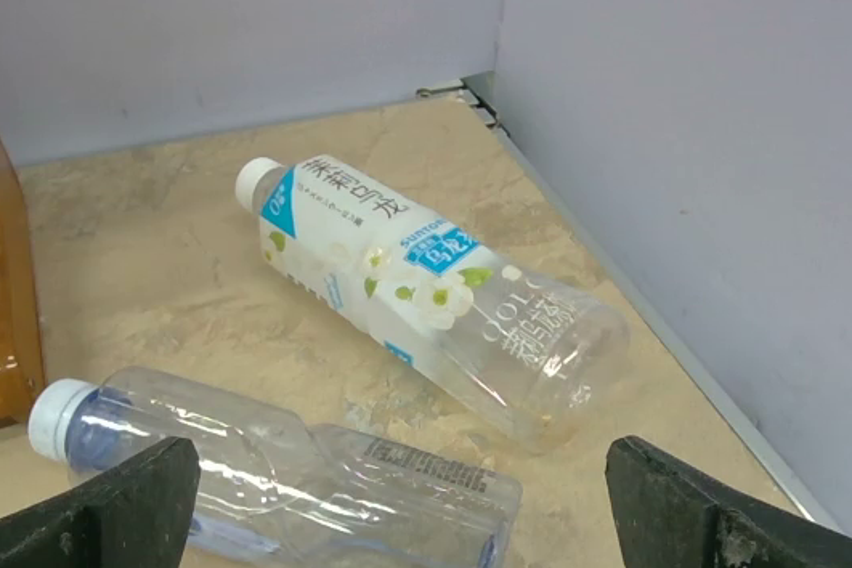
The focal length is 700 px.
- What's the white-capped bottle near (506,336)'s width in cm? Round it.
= 6
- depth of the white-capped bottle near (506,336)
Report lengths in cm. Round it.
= 28
